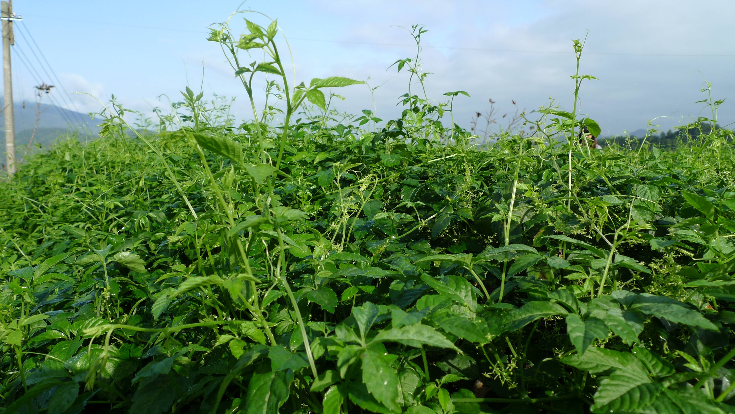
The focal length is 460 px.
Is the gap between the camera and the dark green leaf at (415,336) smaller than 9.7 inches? no
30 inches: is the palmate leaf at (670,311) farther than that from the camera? no
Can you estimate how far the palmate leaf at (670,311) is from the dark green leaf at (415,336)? 8.2 inches
